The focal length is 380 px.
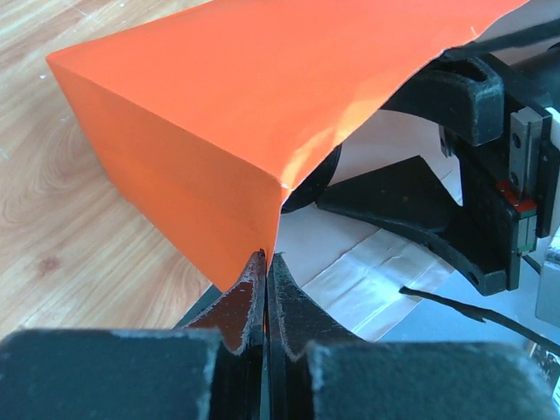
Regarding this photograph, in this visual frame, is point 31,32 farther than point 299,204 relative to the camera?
Yes

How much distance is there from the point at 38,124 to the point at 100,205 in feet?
0.276

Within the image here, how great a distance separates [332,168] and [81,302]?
0.235 meters

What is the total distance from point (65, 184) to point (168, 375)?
33.8cm

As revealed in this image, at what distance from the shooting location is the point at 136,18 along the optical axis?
14.23 inches

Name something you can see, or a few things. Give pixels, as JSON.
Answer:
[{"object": "orange paper bag", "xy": [242, 114]}]

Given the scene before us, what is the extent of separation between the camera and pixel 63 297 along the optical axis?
1.010 ft

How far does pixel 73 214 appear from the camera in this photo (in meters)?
0.318

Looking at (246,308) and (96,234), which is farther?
(96,234)

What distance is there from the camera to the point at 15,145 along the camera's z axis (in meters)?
0.305

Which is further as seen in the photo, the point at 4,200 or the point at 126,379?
the point at 4,200

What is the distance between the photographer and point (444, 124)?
148 millimetres

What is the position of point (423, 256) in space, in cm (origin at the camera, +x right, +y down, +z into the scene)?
(8.7, 2.8, 23.0)

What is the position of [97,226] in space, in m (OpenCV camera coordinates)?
(-0.160, 0.014, 0.325)

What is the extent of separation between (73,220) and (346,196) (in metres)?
0.231

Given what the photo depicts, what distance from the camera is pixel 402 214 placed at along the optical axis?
8.88 inches

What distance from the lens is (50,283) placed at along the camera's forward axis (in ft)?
0.999

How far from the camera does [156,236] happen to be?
1.139 feet
